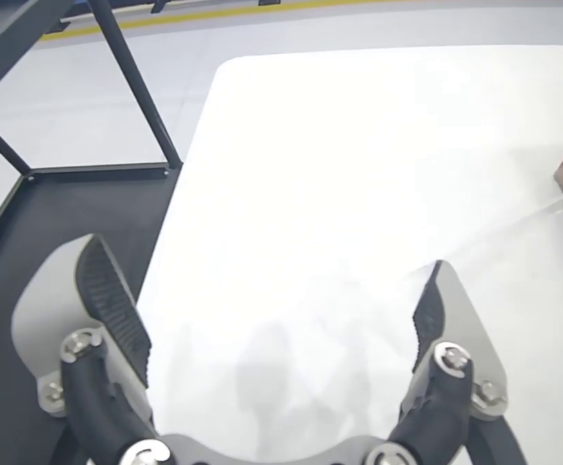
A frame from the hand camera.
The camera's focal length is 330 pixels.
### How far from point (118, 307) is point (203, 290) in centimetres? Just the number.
14.4

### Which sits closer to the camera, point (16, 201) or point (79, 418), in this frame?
point (79, 418)

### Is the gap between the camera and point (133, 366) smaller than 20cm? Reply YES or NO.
YES

